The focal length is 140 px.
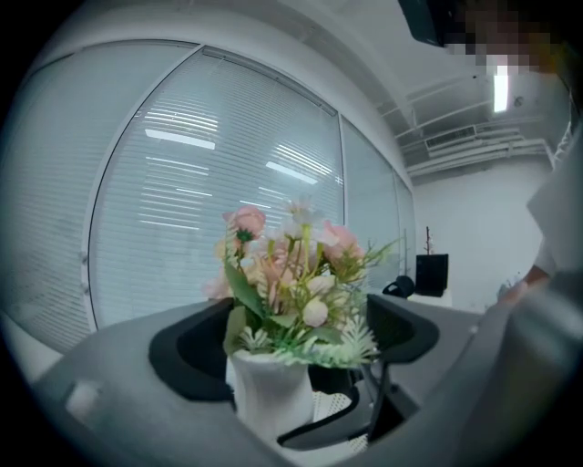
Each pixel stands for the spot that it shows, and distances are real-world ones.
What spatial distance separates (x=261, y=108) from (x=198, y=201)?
585 mm

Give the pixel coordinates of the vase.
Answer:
[270, 397]

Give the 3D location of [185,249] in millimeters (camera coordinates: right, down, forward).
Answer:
(-356, 57, 378)

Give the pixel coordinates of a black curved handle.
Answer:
[319, 428]

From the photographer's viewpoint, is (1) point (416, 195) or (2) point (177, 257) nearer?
(2) point (177, 257)

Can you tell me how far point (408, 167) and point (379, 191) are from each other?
1752 mm

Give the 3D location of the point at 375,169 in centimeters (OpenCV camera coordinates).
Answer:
(80.5, -62.2, 117.3)

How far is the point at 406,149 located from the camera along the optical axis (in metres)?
1.964

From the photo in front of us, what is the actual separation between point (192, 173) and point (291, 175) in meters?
0.419

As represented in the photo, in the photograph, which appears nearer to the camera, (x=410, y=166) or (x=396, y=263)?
(x=396, y=263)

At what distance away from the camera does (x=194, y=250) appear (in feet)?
1.295

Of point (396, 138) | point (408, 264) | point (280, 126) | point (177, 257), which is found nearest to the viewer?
point (177, 257)

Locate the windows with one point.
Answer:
(182, 209)

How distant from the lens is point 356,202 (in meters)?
0.903

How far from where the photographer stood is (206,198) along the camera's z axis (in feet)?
1.396

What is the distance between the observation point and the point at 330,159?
0.796m

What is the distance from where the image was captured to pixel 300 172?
0.659 metres

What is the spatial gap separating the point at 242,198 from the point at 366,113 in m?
1.943

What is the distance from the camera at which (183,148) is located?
37.4cm

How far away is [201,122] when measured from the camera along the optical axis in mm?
406
